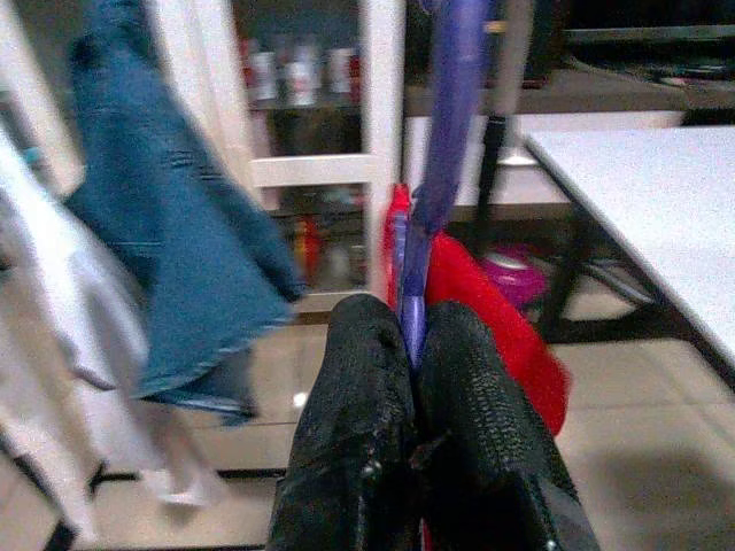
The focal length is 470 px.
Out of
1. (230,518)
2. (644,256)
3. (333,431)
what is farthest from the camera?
(230,518)

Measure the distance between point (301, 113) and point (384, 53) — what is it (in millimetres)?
198

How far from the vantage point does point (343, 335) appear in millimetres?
77

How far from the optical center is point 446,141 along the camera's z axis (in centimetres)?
6.4

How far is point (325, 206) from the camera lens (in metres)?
1.06

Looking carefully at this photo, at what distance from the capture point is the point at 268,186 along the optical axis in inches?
39.29

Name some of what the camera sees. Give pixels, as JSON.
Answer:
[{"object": "purple hanger", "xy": [441, 161]}]

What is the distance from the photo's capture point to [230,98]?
0.90 meters

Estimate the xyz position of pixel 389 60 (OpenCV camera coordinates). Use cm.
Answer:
(3.9, -40.1, 88.6)

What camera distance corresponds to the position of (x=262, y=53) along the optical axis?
2.872ft

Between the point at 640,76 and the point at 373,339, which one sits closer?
the point at 373,339

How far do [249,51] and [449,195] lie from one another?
933 millimetres

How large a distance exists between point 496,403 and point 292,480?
0.03 meters

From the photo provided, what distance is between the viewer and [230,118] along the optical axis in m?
0.92

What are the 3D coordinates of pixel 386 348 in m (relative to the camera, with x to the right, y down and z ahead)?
(0.003, 0.012, 0.074)

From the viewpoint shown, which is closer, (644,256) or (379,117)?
(644,256)

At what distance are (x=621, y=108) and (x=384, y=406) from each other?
111.0 cm

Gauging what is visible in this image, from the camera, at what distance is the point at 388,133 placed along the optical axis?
95.7 cm
